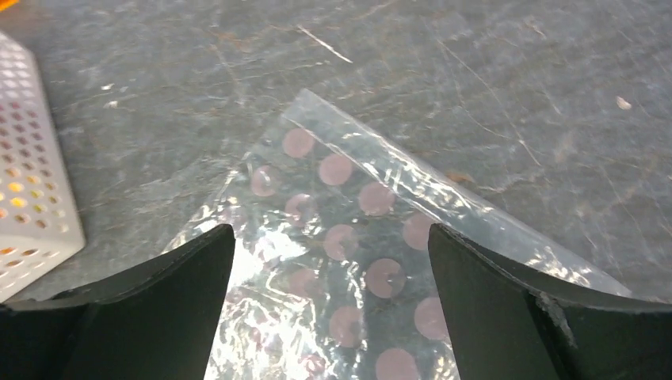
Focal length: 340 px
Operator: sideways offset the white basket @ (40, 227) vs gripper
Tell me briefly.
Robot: In the left-right direction, the white basket @ (40, 227) is displaced from the claw by 226mm left.
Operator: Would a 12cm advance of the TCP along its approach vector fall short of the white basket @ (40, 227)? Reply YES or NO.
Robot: NO
